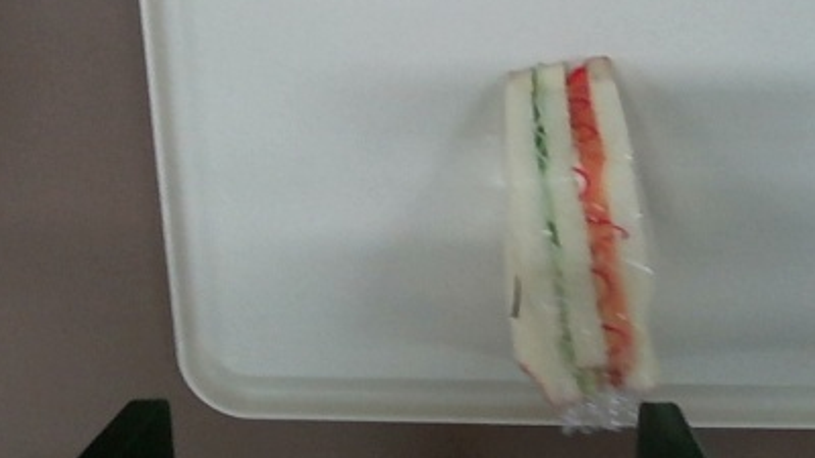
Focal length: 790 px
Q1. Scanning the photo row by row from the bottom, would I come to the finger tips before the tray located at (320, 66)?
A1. Yes.

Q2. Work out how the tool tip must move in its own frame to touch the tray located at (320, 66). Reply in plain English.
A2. To touch the tray located at (320, 66), the robot must shift its gripper 0.055 metres to the left, 0.061 metres up and 0.213 metres forward.

